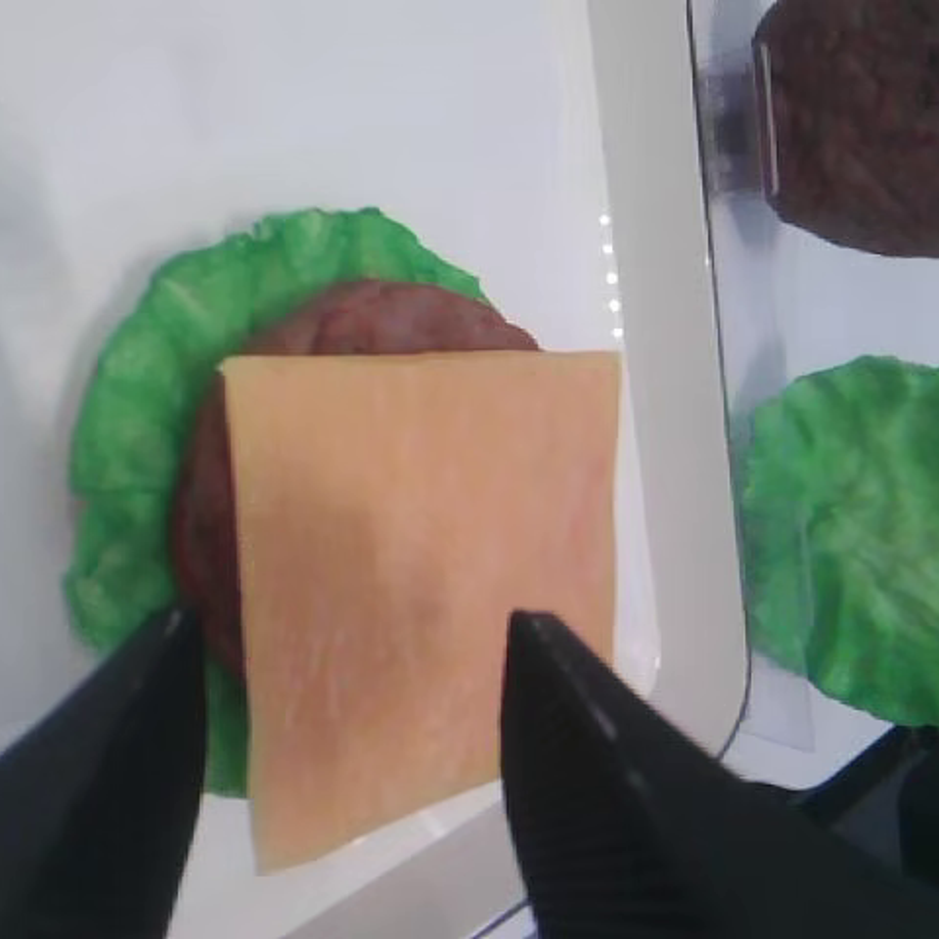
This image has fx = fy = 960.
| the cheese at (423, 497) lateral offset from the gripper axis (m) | right 0.012 |
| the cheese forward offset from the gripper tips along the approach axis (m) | 0.049 |
